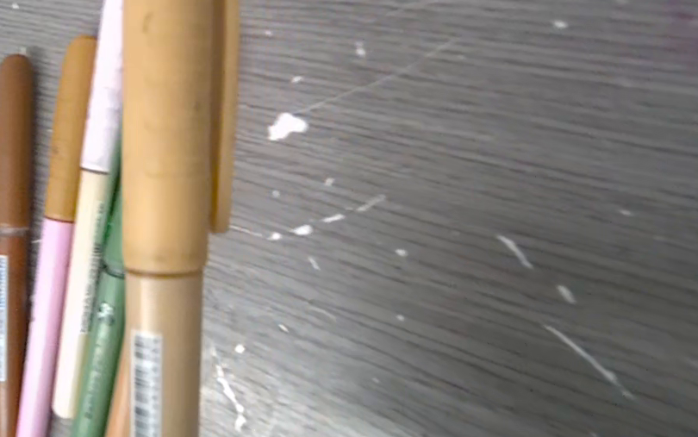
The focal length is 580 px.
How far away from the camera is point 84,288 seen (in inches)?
6.83

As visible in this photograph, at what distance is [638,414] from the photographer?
0.154m

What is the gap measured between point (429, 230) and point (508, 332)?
2.9 centimetres

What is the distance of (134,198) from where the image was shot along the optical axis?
77 mm

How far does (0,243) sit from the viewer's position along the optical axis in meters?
0.179

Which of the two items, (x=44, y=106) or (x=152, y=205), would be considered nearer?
(x=152, y=205)

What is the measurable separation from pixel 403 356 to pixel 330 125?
0.061 meters

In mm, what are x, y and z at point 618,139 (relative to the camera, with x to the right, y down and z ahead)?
(56, -17, 154)

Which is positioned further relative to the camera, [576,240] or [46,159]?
[46,159]

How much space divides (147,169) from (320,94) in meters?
0.096

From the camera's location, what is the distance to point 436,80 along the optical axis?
0.528 feet

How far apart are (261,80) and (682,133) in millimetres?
97

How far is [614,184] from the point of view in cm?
15.4

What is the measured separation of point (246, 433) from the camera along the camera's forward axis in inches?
6.75

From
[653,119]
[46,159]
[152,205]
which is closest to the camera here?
[152,205]

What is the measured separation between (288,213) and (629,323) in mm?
81

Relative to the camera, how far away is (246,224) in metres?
0.171

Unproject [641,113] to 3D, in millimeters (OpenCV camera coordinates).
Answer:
(60, -22, 153)

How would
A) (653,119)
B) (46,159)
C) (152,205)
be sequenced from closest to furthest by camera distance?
(152,205) → (653,119) → (46,159)

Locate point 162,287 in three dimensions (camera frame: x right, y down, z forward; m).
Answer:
(-0.026, 0.009, 0.078)

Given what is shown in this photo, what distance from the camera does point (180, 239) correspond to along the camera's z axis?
7.8 cm

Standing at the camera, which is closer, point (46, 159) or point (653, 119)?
point (653, 119)

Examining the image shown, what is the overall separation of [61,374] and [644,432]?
0.157 m
